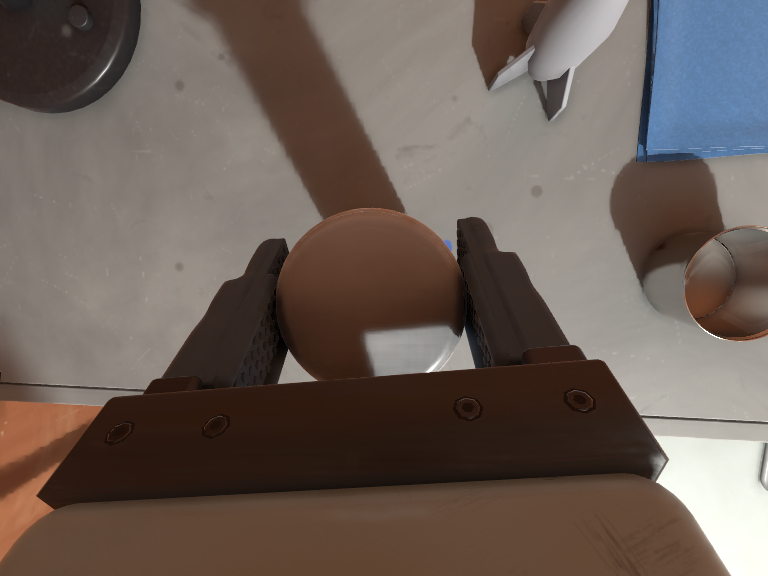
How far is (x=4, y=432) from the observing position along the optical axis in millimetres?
567

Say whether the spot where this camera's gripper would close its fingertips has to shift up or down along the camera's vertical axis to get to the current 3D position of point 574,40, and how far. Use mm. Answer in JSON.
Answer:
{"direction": "up", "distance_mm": 130}

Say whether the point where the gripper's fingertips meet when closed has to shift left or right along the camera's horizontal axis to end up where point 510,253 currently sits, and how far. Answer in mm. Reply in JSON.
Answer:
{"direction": "right", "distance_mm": 44}

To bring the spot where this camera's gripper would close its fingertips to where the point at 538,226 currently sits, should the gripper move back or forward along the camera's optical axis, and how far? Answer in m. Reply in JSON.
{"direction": "forward", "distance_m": 0.150}

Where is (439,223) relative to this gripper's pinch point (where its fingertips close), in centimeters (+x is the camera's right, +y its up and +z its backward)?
(5.1, 4.2, -15.5)

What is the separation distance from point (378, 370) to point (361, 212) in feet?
0.169

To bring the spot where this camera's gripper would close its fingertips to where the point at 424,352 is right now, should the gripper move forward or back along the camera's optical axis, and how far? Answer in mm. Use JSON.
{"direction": "back", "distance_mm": 35}

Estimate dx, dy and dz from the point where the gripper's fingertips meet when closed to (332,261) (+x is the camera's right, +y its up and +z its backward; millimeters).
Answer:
(-12, -4, 36)

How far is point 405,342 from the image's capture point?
118 millimetres

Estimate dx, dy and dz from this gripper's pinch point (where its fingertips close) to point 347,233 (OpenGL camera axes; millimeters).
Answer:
(-7, 5, 38)

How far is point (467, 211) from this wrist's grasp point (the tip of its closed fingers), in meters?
0.177

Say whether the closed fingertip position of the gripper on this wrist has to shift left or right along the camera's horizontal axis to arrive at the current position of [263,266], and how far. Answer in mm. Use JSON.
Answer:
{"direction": "left", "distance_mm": 39}

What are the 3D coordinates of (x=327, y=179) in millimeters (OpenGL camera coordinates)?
(-48, 92, -309)

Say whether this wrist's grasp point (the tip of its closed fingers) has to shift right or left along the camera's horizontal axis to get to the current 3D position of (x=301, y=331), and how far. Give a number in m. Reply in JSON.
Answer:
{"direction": "left", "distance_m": 0.023}

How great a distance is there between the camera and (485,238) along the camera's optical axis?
0.413 feet

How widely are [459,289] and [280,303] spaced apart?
0.191 ft

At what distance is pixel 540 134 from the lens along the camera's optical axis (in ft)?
0.965

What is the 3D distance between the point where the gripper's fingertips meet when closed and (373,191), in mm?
169

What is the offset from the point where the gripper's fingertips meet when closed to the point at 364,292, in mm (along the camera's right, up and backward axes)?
(-2, -14, 36)

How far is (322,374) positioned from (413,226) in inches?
2.24
